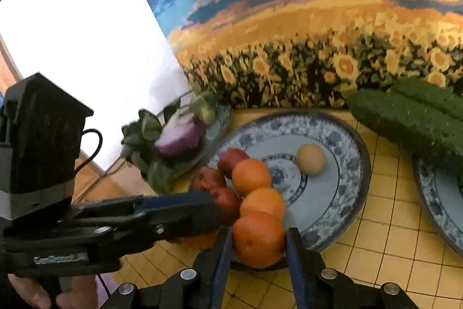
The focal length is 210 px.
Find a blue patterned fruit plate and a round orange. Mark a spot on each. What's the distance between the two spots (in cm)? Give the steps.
Blue patterned fruit plate: at (323, 204), depth ~ 16.0 cm
Round orange: at (251, 174), depth ~ 16.9 cm
Difference in the image plane ~ 6.1 cm
Depth difference = 16.9 - 16.0 = 0.9 cm
Total distance = sqrt(difference in the image plane**2 + depth difference**2) = sqrt(6.1**2 + 0.9**2) = 6.2 cm
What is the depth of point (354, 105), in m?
0.158
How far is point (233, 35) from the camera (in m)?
0.227
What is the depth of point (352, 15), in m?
0.141
